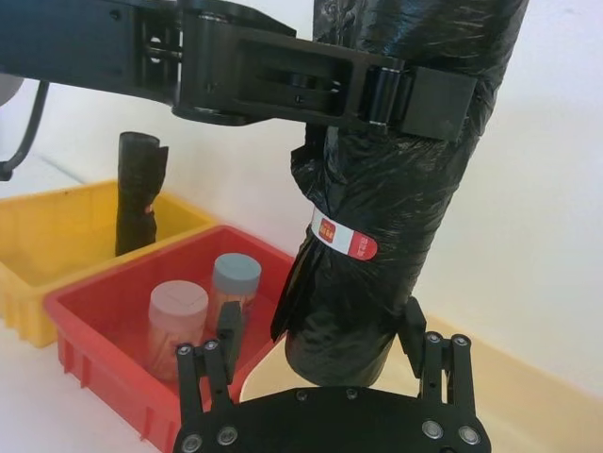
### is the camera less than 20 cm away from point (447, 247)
no

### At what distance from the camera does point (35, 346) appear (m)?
0.341 m

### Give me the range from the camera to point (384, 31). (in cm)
10.6 cm

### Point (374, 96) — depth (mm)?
95 mm

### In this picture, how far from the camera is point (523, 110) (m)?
0.335 m

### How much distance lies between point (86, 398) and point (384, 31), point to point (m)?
0.353 m

